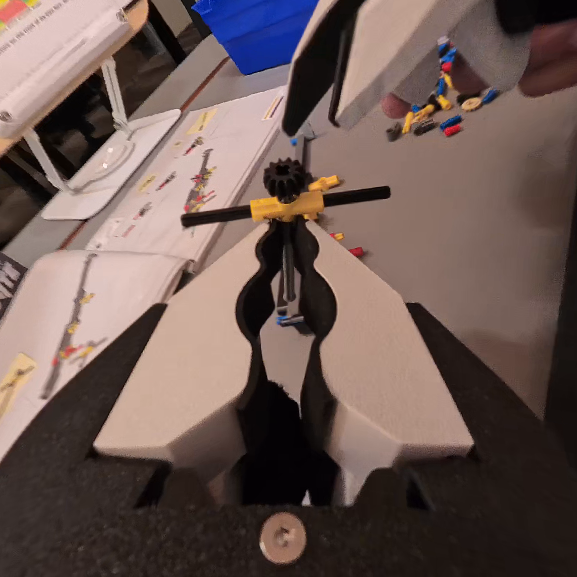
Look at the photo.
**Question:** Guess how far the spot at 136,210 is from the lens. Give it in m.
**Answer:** about 0.422 m

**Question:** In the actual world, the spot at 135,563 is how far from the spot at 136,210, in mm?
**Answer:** about 421 mm

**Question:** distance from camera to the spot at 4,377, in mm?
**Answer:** about 344 mm

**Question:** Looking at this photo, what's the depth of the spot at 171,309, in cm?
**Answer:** about 9.5 cm

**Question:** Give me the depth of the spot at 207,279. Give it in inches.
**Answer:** about 4.1 in

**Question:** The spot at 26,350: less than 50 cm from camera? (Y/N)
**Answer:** Y

